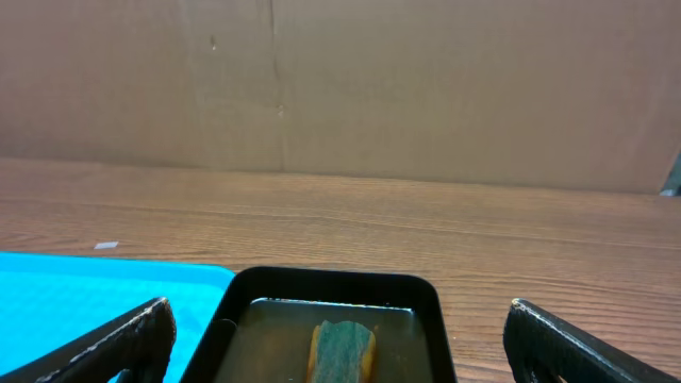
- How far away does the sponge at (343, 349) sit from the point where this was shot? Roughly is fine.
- about 26cm
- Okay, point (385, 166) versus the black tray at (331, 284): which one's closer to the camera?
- the black tray at (331, 284)
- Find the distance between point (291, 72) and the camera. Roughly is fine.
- about 57cm
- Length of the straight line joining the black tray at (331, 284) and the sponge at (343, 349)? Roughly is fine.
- about 8cm
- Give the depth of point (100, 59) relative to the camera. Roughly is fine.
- about 60cm
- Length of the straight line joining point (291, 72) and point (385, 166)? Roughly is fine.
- about 23cm
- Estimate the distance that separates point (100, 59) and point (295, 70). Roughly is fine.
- about 35cm
